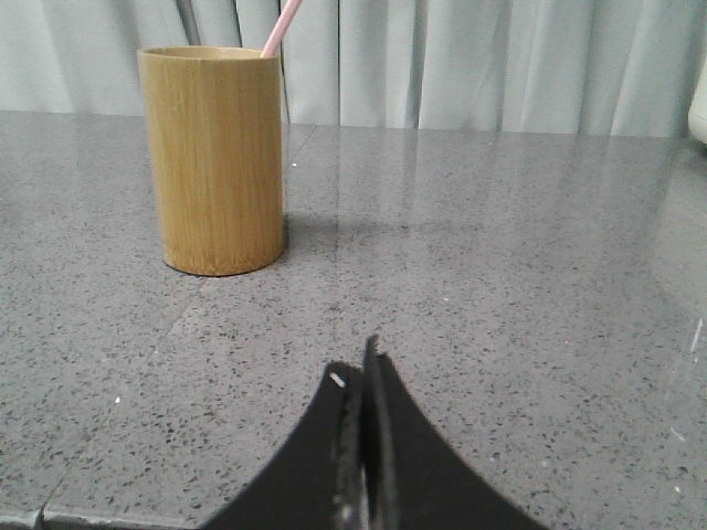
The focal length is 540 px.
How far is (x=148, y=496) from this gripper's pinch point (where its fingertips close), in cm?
12.0

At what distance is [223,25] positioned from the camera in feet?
2.35

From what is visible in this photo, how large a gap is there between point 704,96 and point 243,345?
2.001ft

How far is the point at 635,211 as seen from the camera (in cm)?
47.0

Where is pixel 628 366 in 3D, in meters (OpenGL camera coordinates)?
(0.136, -0.056, -0.268)

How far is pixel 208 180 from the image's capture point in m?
0.32

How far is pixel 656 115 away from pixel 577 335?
1.762ft

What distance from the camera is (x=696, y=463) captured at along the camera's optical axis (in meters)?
0.21

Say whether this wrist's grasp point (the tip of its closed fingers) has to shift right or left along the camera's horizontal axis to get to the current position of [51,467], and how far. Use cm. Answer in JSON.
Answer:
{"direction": "left", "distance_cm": 11.4}

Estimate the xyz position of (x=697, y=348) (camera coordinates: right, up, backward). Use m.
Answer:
(0.179, -0.050, -0.283)

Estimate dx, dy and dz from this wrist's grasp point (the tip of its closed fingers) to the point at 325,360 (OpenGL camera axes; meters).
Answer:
(-0.015, -0.021, -0.151)

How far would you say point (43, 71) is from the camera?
2.510 ft

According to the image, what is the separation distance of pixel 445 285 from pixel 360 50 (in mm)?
473

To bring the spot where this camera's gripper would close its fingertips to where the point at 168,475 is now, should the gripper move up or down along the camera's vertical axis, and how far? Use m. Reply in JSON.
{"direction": "down", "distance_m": 0.050}

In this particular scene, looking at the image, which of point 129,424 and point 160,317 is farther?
point 160,317

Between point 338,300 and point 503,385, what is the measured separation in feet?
0.35

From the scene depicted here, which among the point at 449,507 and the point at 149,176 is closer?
the point at 449,507

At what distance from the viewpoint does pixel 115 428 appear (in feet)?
0.73

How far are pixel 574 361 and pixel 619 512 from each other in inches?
3.49

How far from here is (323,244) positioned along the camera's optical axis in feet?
1.29

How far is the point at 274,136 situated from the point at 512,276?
17.6cm

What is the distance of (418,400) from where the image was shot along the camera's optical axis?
0.792ft

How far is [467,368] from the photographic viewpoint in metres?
0.26

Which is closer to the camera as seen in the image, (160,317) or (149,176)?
(160,317)

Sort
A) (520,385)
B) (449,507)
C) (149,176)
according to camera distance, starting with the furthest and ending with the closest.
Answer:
(149,176), (520,385), (449,507)

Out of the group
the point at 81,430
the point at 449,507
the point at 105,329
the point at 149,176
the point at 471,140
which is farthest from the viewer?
the point at 471,140

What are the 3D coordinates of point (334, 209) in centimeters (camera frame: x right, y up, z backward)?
(-1.3, 3.7, -46.1)
